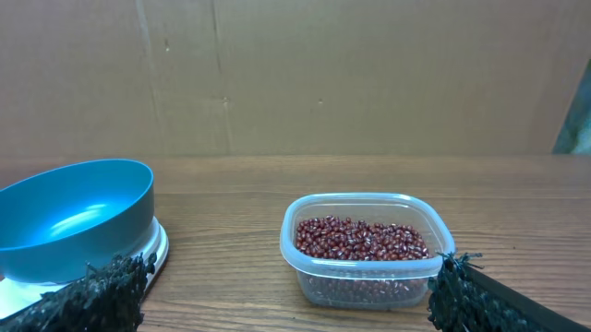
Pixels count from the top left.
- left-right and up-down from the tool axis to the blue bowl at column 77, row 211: left: 27 cm and down: 14 cm
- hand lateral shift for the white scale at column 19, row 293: left: 26 cm
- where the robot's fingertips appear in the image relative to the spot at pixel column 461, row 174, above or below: below
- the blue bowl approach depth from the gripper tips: 24 cm
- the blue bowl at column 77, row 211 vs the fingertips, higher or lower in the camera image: higher
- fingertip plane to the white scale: 14 cm
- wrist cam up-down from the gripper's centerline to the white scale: down: 16 cm
